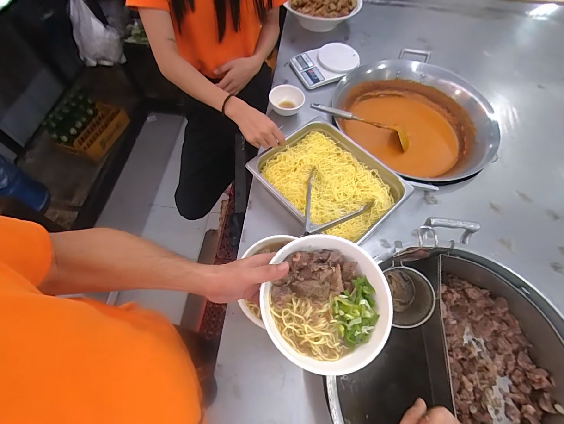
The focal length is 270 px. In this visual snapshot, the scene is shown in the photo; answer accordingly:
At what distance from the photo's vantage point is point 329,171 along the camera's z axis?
700 millimetres

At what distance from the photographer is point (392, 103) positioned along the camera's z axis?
95.5 centimetres

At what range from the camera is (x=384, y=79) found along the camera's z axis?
96.5cm

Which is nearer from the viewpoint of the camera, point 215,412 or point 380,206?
point 215,412

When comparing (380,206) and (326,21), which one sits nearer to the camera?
(380,206)

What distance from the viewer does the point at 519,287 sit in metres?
0.541

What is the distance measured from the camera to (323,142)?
2.364 ft

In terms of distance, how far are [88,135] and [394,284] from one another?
1.870 m

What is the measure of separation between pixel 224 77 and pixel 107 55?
132.4 centimetres

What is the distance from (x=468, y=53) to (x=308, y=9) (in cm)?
76.2

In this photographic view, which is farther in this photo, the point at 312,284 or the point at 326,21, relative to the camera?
the point at 326,21

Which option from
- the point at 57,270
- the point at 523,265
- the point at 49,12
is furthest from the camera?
the point at 49,12

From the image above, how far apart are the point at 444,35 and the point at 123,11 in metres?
1.617

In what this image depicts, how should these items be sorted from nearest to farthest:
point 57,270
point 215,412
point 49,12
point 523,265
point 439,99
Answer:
point 57,270 < point 215,412 < point 523,265 < point 439,99 < point 49,12

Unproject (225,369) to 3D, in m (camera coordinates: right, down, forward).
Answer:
(-0.106, 0.297, 0.504)

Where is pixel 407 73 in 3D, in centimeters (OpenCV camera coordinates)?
(44.5, -49.0, 94.9)

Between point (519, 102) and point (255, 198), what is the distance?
1.274 m

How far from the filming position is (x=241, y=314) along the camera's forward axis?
0.552 metres

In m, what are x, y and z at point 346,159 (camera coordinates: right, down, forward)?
(0.171, -0.139, 0.713)

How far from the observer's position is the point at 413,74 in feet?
3.095

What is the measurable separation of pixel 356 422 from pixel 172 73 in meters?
0.995

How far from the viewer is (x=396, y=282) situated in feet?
2.133

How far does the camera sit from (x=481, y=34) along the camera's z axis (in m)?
1.174
